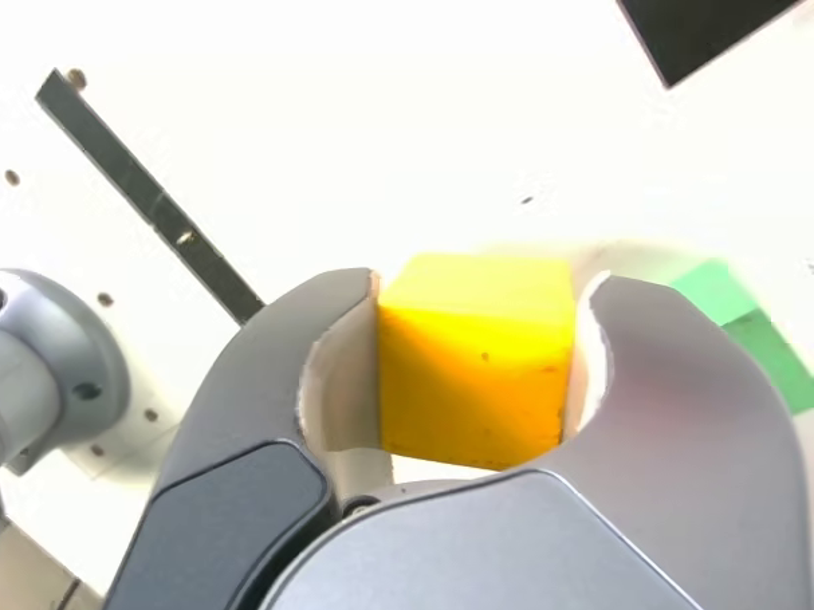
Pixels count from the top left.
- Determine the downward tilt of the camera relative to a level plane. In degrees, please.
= 62
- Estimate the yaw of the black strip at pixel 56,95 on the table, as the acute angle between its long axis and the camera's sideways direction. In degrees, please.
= 51
